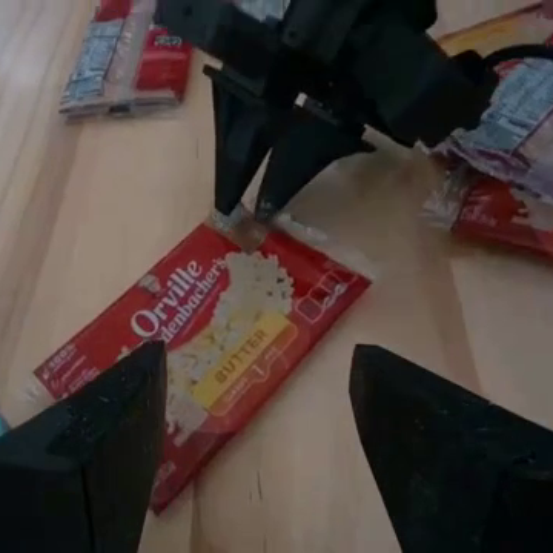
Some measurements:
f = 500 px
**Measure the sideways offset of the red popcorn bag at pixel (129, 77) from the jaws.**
left 0.085 m

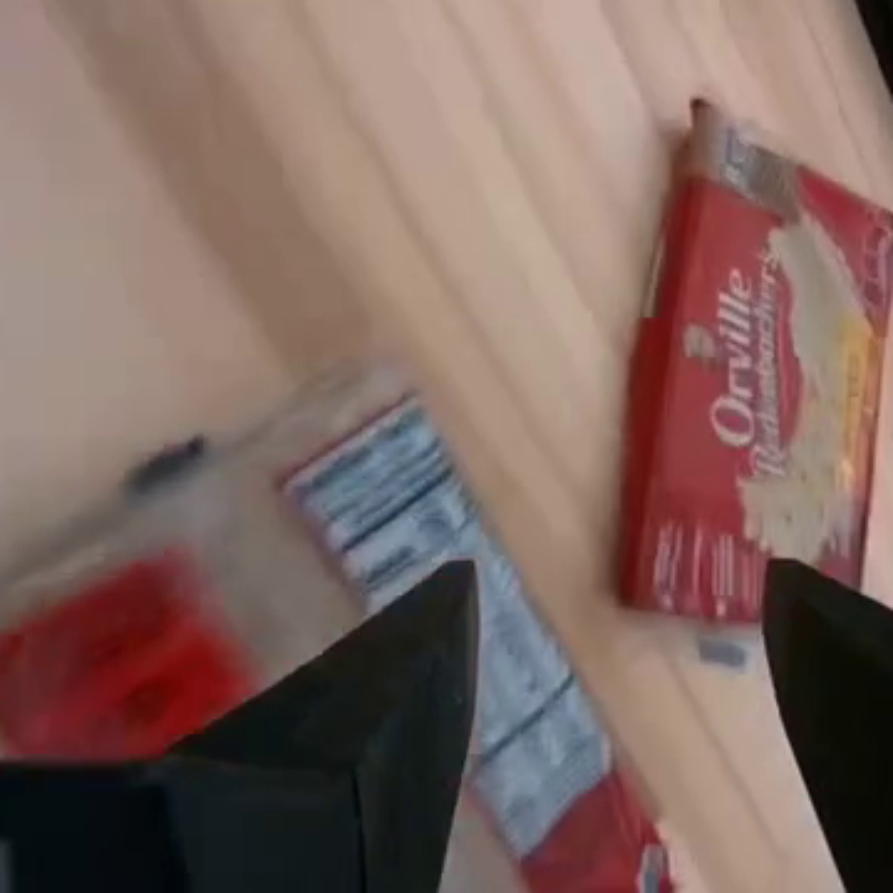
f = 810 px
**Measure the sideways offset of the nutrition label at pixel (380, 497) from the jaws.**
left 0.050 m

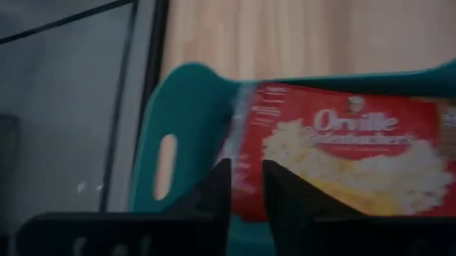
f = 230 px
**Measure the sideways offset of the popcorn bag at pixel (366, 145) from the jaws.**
right 0.102 m

